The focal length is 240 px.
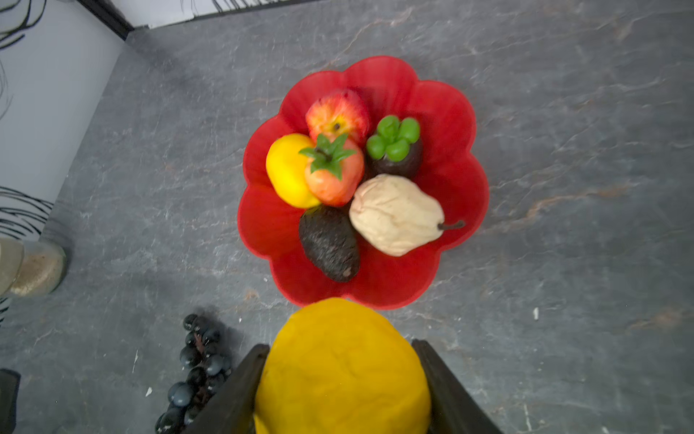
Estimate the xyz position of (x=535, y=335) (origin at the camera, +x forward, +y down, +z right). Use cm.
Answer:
(20.9, 9.7, 16.9)

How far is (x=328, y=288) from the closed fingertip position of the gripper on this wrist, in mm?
137

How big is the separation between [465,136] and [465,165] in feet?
0.086

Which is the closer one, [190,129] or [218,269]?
[218,269]

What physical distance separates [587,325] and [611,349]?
0.064ft

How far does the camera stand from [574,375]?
0.641ft

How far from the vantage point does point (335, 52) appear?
13.93 inches

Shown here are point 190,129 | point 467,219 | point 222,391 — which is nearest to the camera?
point 222,391

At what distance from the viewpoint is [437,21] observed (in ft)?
1.040

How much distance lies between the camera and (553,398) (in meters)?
0.196

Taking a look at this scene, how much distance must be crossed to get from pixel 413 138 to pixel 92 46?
29.17 inches

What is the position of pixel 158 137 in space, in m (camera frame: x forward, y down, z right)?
(0.422, -0.126, -0.313)

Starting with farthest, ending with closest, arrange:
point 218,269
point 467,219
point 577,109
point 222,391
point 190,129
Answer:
point 190,129 > point 218,269 > point 577,109 > point 467,219 > point 222,391

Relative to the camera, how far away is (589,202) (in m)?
0.221

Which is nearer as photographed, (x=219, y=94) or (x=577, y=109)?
(x=577, y=109)

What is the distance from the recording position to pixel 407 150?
22.3cm

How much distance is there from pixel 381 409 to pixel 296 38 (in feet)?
1.486

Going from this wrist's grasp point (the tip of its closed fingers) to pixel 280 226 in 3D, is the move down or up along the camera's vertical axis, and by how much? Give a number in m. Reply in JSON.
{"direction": "up", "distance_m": 0.038}

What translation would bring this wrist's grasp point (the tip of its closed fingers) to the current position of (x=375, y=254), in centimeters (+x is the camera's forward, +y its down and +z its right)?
(15.3, -1.3, 3.7)

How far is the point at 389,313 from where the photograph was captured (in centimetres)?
24.7

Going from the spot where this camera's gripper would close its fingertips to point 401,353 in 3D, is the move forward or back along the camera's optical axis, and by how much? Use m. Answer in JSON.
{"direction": "back", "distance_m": 0.020}

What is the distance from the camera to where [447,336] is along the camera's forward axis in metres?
0.227

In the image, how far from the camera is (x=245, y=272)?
0.306m

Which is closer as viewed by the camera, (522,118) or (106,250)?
(522,118)

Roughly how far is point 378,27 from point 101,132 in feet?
1.798

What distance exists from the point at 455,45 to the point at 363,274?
287 millimetres

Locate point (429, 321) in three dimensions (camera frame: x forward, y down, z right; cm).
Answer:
(23.4, 9.6, 8.7)
